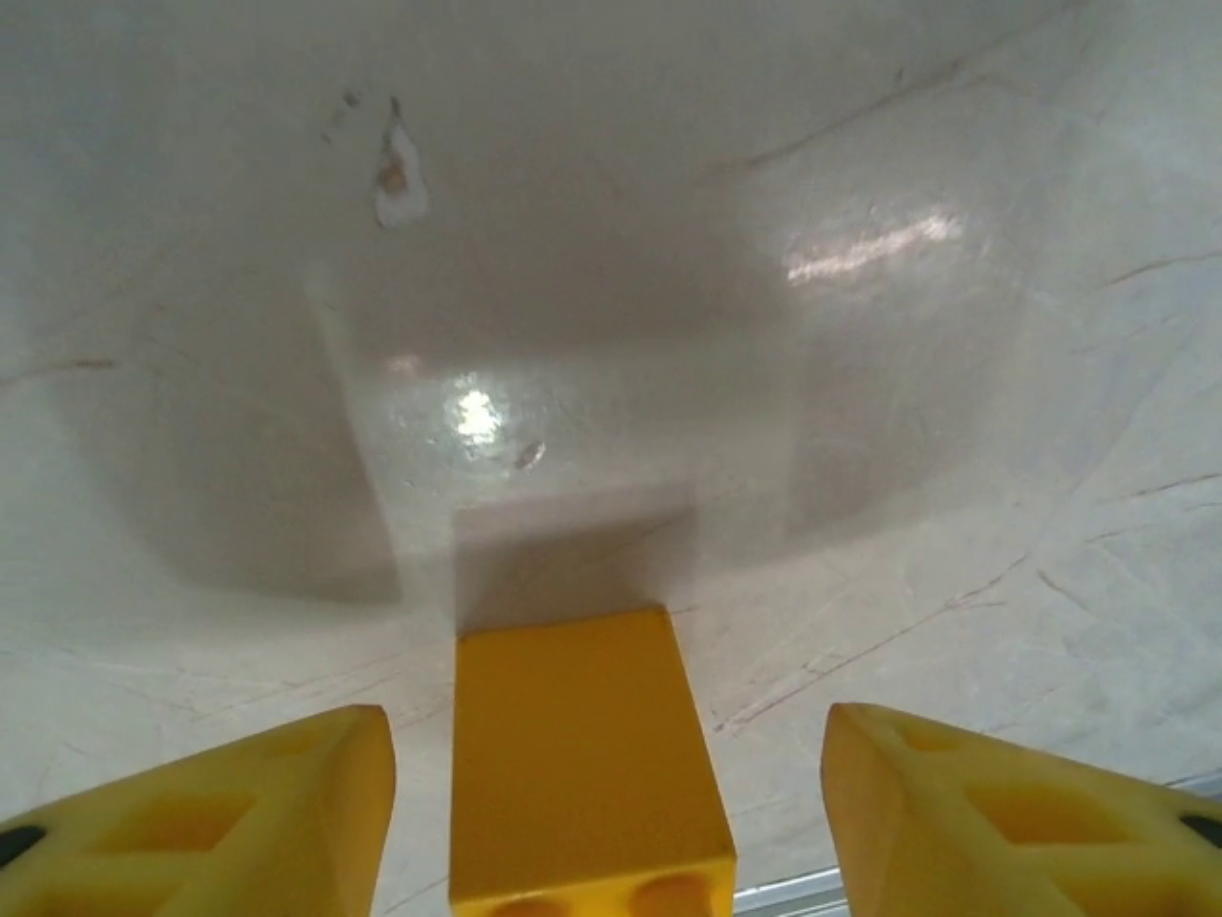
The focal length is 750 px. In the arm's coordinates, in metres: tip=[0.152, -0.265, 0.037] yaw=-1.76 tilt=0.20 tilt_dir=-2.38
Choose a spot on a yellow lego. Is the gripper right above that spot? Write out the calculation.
Yellow lego: at (587, 812)
Spot straight below the gripper: (606, 744)
Error right in the picture ≈ -0.004 m
Error up in the picture ≈ 0.000 m
Picture right, in the arm's axes = (cos(yaw), sin(yaw)) = (cos(-1.76), sin(-1.76)) = (-0.188, -0.982)
Picture up, in the arm's axes = (-sin(yaw), cos(yaw)) = (0.982, -0.188)
Move = error right × picture right + error up × picture up = -0.004 × (-0.188, -0.982) + 0.000 × (0.982, -0.188) = (0.001, 0.004) m
Target = tip + move = (0.152, -0.265) + (0.001, 0.004) = (0.153, -0.261) m
Distance to move = √(0.001² + 0.004²) = 0.004 m
Lined up (within 0.02 m)? 0.004 < 0.02, so yes
